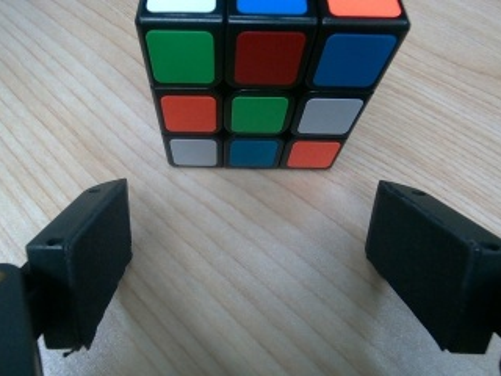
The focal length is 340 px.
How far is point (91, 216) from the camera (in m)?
0.070
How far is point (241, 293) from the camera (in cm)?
9.7
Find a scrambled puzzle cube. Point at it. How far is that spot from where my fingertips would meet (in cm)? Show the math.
Where the fingertips would meet: at (242, 207), depth ≈ 11.2 cm
Scrambled puzzle cube: at (268, 66), depth ≈ 7.0 cm
Forward = object depth − fingertip depth = 7.0 − 11.2 = -4.2 cm
Right of the fingertips ≈ 0.2 cm
Down from the fingertips ≈ -3.1 cm
Total distance = √(forward² + right² + down²) = √((-4.2)² + 0.2² + (-3.1)²) = 5.2 cm
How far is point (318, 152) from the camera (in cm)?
9.5
